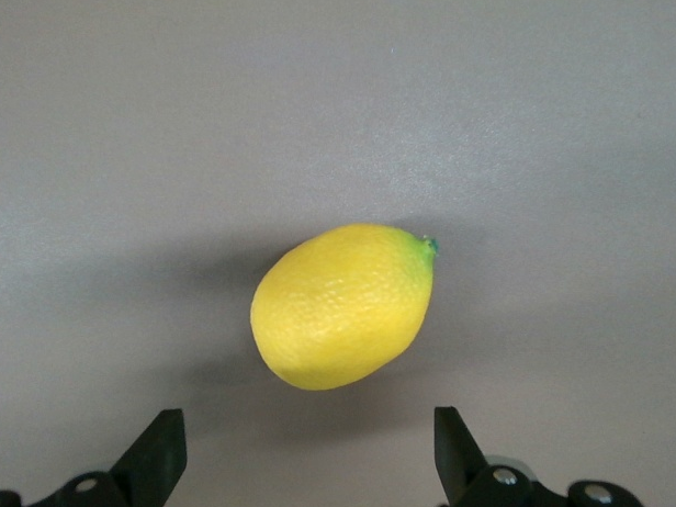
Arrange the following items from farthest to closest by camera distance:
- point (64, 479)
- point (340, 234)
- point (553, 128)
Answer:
point (64, 479) > point (553, 128) > point (340, 234)

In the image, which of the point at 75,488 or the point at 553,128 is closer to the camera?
the point at 75,488

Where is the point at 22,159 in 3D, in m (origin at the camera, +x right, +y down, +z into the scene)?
(-0.158, -0.047, 0.211)

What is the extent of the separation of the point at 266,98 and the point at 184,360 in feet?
0.46

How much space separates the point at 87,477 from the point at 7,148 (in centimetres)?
18.4

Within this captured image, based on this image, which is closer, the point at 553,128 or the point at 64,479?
the point at 553,128

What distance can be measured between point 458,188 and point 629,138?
0.09m

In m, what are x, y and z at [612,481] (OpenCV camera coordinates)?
(0.145, 0.120, 0.221)

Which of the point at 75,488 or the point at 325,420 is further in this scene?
the point at 325,420

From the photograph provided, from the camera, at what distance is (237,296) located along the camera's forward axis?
0.707ft

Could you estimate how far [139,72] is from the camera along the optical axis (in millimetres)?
206

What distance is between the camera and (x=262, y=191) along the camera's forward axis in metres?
0.21

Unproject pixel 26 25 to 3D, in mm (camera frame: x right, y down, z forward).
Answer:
(-150, -110, 205)

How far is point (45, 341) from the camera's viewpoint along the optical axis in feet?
0.72

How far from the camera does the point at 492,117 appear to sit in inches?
8.08

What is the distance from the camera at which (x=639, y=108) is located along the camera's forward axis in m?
0.20

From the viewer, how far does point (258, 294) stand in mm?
177

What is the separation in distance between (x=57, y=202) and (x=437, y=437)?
20.8 centimetres

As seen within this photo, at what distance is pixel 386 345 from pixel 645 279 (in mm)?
146

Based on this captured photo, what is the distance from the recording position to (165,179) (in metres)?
0.21

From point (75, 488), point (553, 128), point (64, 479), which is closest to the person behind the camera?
point (75, 488)

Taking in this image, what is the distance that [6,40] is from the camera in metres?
0.21

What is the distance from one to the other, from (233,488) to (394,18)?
0.25 m
